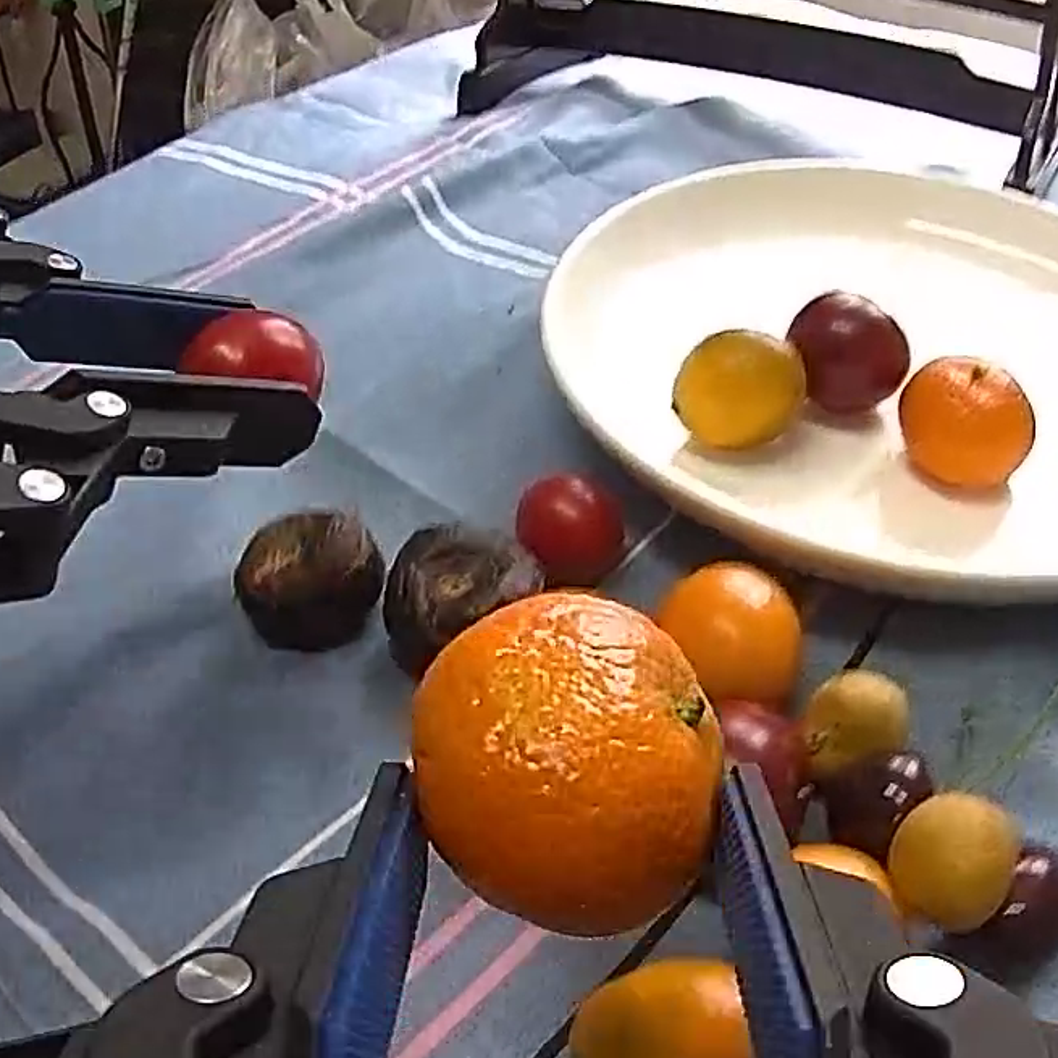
Prompt: In the real world, how wide is the orange at (x=562, y=721) in inches?
Response: 1.4 inches

